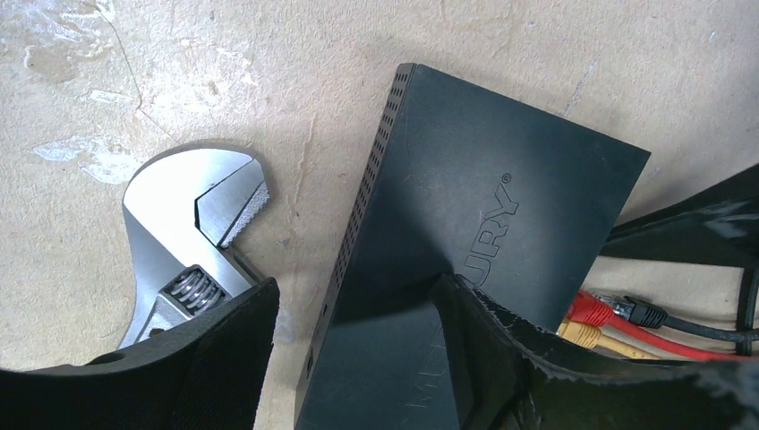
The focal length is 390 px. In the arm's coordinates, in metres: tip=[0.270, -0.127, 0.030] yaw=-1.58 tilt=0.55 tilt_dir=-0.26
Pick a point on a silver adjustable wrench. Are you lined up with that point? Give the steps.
Silver adjustable wrench: pixel (196, 194)
Going straight down, the gripper lands at: (364, 281)
Offset right in the image: about -0.057 m
Offset up in the image: about 0.035 m
Image right, in the arm's axes = (cos(yaw), sin(yaw)) = (cos(-1.58), sin(-1.58)) = (-0.009, -1.000)
Image up, in the arm's axes = (-sin(yaw), cos(yaw)) = (1.000, -0.009)
Move = offset right * image right + offset up * image up = -0.057 * (-0.009, -1.000) + 0.035 * (1.000, -0.009) = (0.036, 0.057) m
Target = tip + move = (0.270, -0.127) + (0.036, 0.057) = (0.306, -0.070) m
Distance to move = sqrt(0.036^2 + 0.057^2) = 0.067 m
Lined up (within 0.02 m)? 0.067 >= 0.02, so no
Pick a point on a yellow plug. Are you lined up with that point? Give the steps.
Yellow plug: pixel (581, 333)
Going straight down, the gripper lands at: (364, 281)
Offset right in the image: about 0.105 m
Offset up in the image: about -0.039 m
Image right, in the arm's axes = (cos(yaw), sin(yaw)) = (cos(-1.58), sin(-1.58)) = (-0.009, -1.000)
Image up, in the arm's axes = (-sin(yaw), cos(yaw)) = (1.000, -0.009)
Move = offset right * image right + offset up * image up = 0.105 * (-0.009, -1.000) + (-0.039) * (1.000, -0.009) = (-0.040, -0.105) m
Target = tip + move = (0.270, -0.127) + (-0.040, -0.105) = (0.230, -0.232) m
Distance to move = sqrt((-0.040)^2 + (-0.105)^2) = 0.112 m
Lined up (within 0.02 m)? 0.112 >= 0.02, so no
